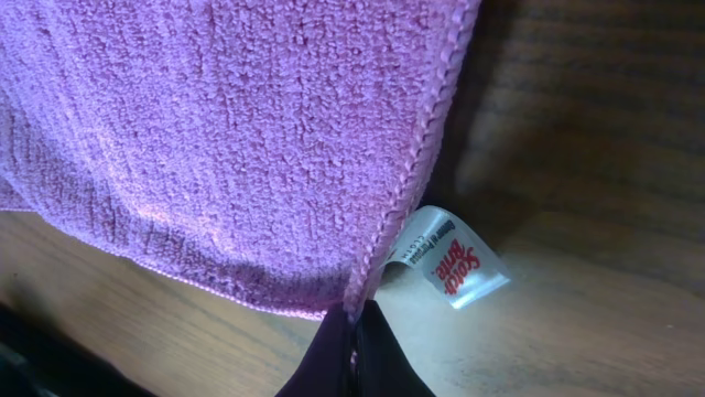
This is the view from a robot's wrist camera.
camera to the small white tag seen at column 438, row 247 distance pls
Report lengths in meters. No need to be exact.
Maybe 0.09 m.
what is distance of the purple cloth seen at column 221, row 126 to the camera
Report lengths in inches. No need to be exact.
Around 4 in.
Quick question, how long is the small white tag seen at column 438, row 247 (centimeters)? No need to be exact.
Approximately 3 cm.
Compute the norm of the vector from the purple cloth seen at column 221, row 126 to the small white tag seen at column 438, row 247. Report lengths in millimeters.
I'd say 68 mm.
